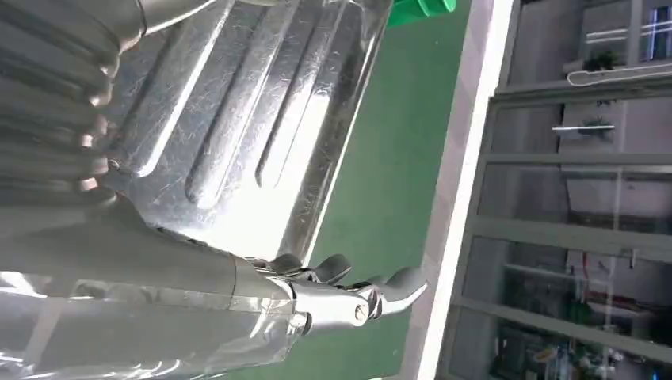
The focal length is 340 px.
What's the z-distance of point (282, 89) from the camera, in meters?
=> roughly 0.254 meters
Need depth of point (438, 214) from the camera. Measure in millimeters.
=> roughly 2384 millimeters
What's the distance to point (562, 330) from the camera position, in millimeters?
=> roughly 2114 millimeters
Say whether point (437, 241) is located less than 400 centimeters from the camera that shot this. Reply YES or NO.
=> YES
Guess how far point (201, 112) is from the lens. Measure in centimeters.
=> roughly 20.6 centimeters
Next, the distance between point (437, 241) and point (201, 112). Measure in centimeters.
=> roughly 237.4 centimeters
